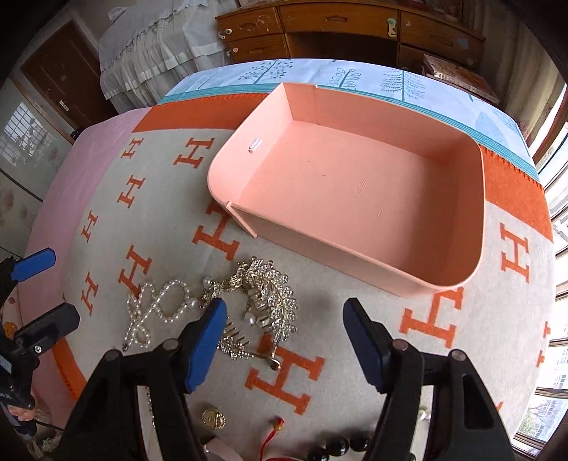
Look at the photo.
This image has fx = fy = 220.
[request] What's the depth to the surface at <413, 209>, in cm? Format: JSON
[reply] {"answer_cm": 14.2}
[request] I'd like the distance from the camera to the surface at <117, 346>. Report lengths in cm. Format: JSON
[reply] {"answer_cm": 15.8}
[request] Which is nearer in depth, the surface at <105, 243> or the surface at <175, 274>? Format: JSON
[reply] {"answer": "surface at <175, 274>"}
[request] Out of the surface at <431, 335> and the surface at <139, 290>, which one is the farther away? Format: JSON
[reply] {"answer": "surface at <139, 290>"}
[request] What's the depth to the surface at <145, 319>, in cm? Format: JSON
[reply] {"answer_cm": 16.1}
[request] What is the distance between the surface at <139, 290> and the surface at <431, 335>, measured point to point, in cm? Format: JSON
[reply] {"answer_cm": 24.7}
